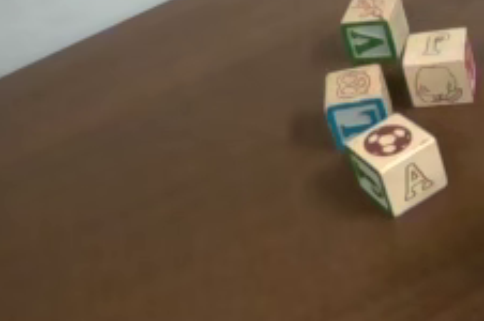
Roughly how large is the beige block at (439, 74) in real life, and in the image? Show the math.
Actual size ≈ 3.7 cm
Edges: (435, 33), (443, 103)
Apparent size = √((443 − 435)² + (103 − 33)²) = 70 px
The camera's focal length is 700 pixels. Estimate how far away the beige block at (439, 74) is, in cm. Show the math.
Depth = focal length × actual size / apparent size = 700 × 3.7 / 70 = 37.0 cm
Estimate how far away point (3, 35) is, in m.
0.635
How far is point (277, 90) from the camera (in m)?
0.446
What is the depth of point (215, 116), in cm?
45.2
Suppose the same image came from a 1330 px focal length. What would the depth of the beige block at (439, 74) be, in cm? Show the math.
Depth = focal length × actual size / apparent size = 1330 × 3.7 / 70 = 70.3 cm
